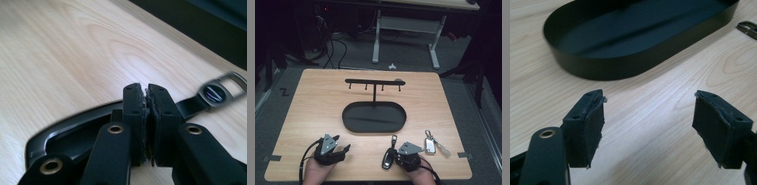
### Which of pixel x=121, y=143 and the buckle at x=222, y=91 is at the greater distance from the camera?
buckle at x=222, y=91

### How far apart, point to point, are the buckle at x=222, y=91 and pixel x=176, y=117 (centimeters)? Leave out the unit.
7.5

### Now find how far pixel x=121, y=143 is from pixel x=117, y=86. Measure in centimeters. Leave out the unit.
7.9

